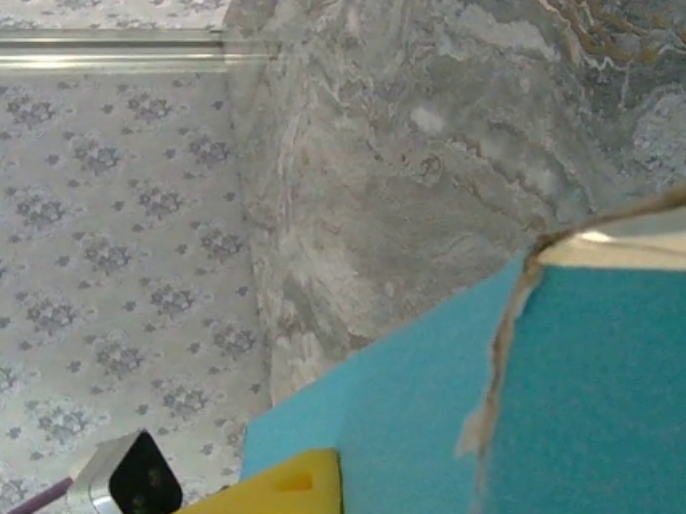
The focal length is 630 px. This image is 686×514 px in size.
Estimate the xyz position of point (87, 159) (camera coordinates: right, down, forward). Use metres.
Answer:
(-0.293, -0.112, 0.711)

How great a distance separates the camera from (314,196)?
0.500 meters

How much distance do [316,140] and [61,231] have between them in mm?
364

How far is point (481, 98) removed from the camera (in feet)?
0.918

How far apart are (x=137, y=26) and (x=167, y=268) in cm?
28.0

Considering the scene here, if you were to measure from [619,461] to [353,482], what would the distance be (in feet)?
0.119

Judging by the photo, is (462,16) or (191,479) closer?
(462,16)

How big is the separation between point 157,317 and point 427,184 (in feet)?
1.553

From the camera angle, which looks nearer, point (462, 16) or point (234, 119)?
point (462, 16)

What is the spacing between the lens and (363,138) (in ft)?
1.325

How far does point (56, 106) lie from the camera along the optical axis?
27.78 inches

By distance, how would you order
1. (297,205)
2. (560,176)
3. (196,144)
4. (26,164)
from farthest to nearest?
1. (196,144)
2. (26,164)
3. (297,205)
4. (560,176)

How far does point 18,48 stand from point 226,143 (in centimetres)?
25.1

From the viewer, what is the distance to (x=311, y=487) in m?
0.079

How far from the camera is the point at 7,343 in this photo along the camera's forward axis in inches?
25.98

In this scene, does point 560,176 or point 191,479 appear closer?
point 560,176

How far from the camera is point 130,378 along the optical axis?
698 millimetres

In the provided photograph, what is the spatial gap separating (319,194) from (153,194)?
0.316 meters

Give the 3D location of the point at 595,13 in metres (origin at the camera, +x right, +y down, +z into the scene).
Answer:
(0.087, -0.084, 0.213)

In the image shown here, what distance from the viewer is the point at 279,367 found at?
26.30 inches

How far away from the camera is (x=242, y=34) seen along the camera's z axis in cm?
65.1

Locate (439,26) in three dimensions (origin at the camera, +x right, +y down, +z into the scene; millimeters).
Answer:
(47, -113, 303)

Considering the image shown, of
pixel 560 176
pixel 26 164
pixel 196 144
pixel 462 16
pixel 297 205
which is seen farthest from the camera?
pixel 196 144
